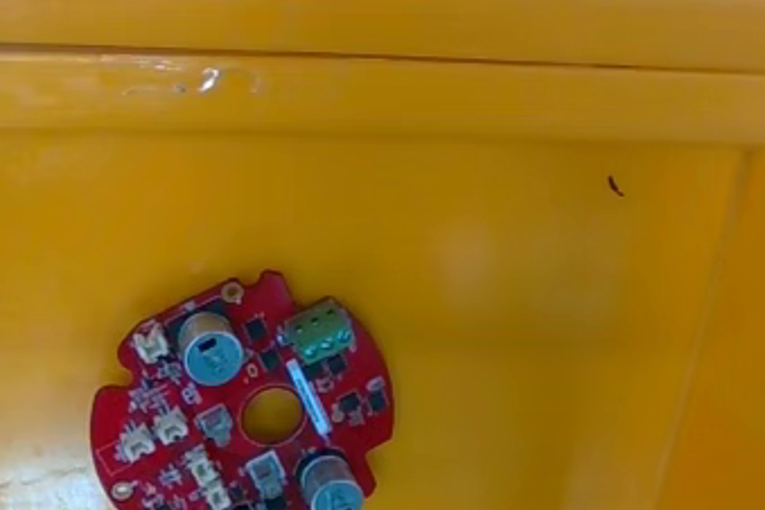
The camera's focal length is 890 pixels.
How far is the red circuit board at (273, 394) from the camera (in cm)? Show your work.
Real size ≈ 9.1 cm
Endpoints: (113, 504), (365, 332)
Apparent size = sqrt((365 - 113)^2 + (504 - 332)^2) = 305 px
Distance from the camera = focal length * real size / apparent size = 890 * 9.1 / 305 = 26.6 cm
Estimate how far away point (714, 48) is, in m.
0.174
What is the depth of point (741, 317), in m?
0.260
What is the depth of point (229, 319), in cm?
25.2
